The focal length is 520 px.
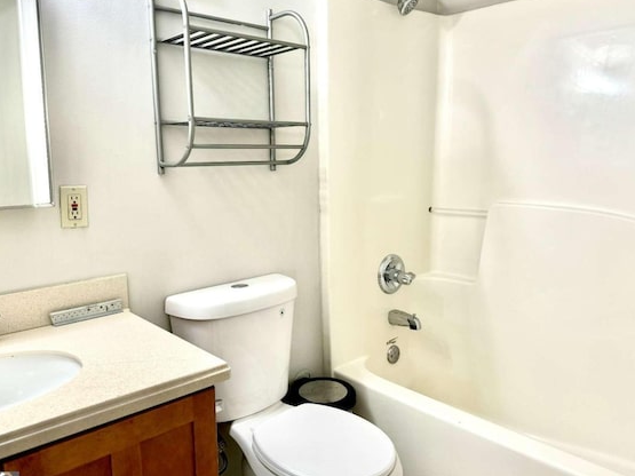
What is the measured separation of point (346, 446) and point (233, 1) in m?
1.38

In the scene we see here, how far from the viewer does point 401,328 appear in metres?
2.29

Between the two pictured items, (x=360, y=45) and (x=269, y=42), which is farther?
(x=360, y=45)

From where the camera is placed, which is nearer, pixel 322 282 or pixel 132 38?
pixel 132 38

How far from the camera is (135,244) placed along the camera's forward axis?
1504 millimetres

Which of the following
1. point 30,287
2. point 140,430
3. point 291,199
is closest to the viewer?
point 140,430

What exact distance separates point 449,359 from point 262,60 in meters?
1.47

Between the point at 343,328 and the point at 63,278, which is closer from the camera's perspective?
the point at 63,278

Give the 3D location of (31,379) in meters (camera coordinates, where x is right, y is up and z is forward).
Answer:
(-0.67, -0.33, 1.19)

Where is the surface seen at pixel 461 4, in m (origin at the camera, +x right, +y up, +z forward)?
(0.64, 1.04, 2.30)

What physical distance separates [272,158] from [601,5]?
1308 millimetres

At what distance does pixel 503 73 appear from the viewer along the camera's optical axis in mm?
2167

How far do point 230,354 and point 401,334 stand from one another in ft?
3.27

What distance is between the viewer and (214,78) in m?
1.63

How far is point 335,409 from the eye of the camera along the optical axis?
63.0 inches

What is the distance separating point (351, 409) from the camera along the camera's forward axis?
6.04 feet

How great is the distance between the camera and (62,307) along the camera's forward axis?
4.50 feet

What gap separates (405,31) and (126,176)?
133cm

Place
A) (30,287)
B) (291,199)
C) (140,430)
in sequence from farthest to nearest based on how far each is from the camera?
(291,199)
(30,287)
(140,430)

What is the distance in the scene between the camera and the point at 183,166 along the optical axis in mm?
1541

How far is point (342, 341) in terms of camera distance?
6.69 feet

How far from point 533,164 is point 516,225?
257 millimetres

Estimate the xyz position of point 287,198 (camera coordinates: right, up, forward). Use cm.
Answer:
(-11, 14, 188)
